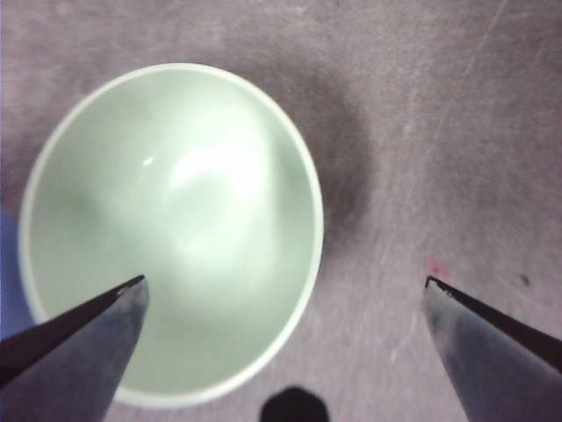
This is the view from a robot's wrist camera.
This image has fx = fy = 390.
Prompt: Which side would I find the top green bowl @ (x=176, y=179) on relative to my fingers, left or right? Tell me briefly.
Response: Pretty sure it's left.

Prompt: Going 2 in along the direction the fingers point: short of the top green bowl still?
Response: Yes

